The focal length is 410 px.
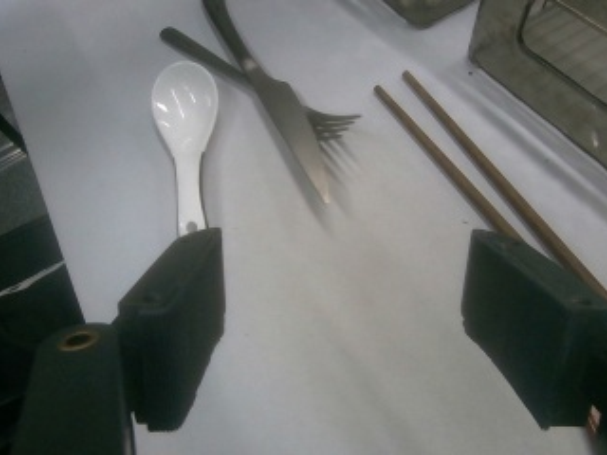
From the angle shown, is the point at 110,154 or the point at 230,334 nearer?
the point at 230,334

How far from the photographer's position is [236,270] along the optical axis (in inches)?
8.43

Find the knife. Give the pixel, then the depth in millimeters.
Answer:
(285, 114), 245 millimeters

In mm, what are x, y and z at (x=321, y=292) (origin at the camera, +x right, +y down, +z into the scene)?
(9, 32, 202)

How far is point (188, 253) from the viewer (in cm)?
8.8

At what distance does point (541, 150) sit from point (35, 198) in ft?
4.315

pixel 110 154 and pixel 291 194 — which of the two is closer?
pixel 291 194

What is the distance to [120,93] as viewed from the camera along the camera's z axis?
288 millimetres

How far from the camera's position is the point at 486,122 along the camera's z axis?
0.235 m

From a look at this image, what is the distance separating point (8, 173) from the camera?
123.5 centimetres

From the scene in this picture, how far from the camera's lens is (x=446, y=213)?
0.212m

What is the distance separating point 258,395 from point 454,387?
8.5cm

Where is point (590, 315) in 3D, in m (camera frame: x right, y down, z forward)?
(0.046, 0.014, 0.065)

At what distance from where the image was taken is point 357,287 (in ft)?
0.658

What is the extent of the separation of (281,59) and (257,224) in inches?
5.01

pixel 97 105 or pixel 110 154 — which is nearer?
pixel 110 154

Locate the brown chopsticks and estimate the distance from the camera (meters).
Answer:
[478, 200], 0.210 meters

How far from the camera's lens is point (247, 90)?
0.894ft

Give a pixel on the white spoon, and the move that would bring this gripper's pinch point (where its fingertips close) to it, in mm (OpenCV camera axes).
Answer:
(183,118), offset (-84, -76, 141)

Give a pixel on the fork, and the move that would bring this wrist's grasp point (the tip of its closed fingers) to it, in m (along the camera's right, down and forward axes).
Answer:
(332, 124), offset (0.008, -0.070, 0.134)

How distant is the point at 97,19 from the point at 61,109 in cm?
9.4
